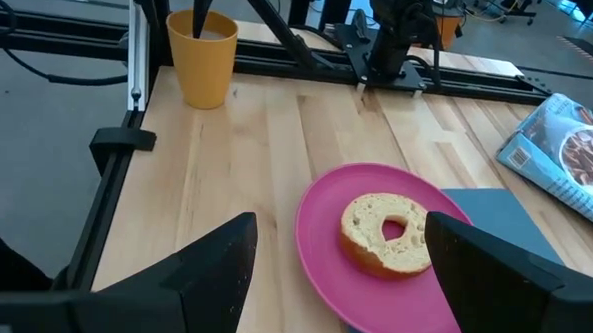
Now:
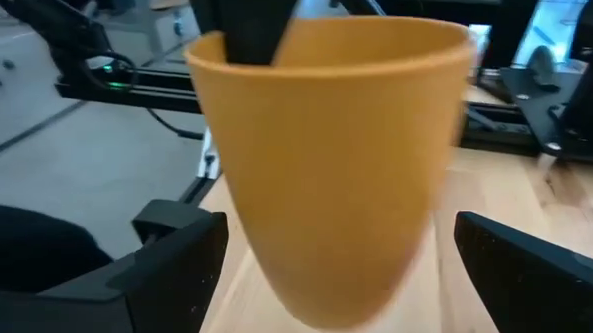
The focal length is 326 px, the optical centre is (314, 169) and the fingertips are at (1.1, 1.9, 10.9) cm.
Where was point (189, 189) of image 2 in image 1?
[126, 118]
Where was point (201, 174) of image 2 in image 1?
[131, 108]
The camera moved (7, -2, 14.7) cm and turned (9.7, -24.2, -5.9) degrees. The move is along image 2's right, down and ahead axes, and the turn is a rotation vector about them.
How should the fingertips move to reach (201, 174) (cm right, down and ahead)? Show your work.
In image 1: (131, 108)
Lens distortion: small
With the camera's turn undone = (131, 108) rotated by (-9.7, 24.2, 5.9) degrees = (290, 159)
Shift in x = 290 - 201 = 89 px
Pixels from centre = 290 - 314 = -24 px
Depth = (focal length · move right - pixels from centre · move ahead) / shift = (326 · 7 - (-24) · 14.7) / 89 = (2282 - (-352.8)) / 89 = 2634.8 / 89 = 29.6 cm
Right of the camera = (x - centre x) · depth / focal length = (201 - 314) · 29.6 / 326 = -10.3 cm
Down from the camera = (y - centre y) · depth / focal length = (174 - 169) · 29.6 / 326 = 0.5 cm
Offset = (right, down, depth) - fingertips = (-10.3, 0.5, 29.6) - (1.1, 1.9, 10.9) = (-11.4, -1.4, 18.7) cm
If I closed now, would that point be between the fingertips? no
